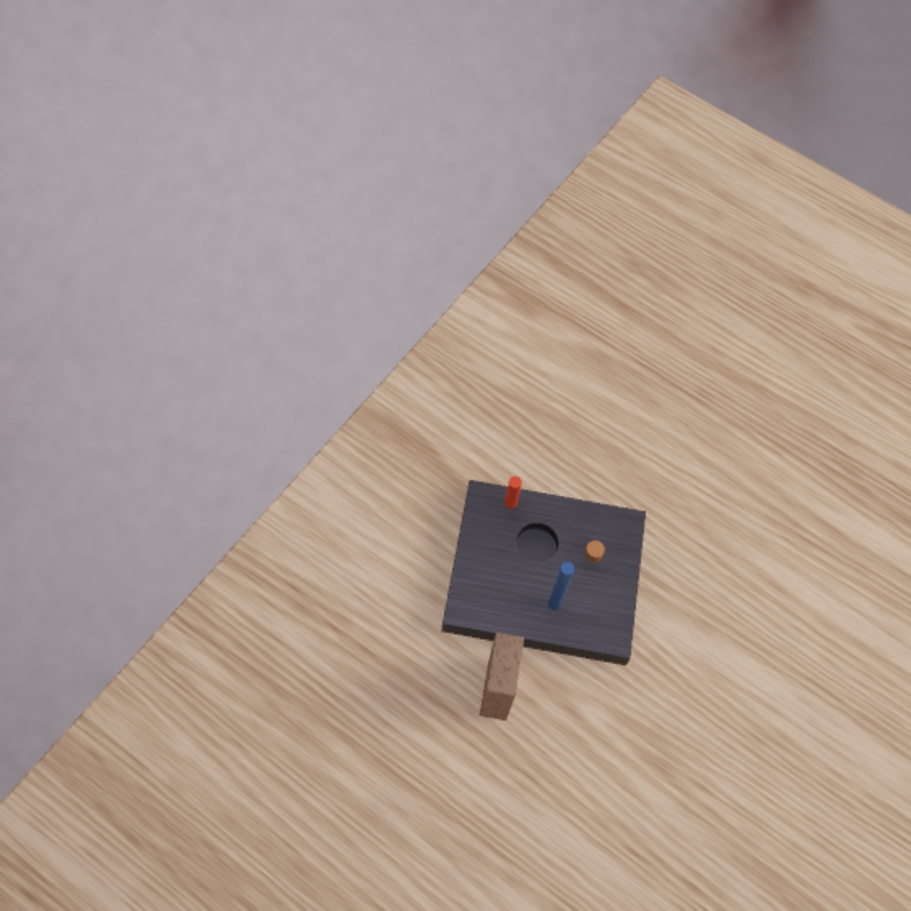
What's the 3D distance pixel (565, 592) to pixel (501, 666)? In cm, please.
about 7.6 cm
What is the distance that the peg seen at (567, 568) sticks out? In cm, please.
about 6.8 cm
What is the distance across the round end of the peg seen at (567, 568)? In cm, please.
about 0.9 cm
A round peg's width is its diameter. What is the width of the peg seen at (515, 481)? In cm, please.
about 0.9 cm
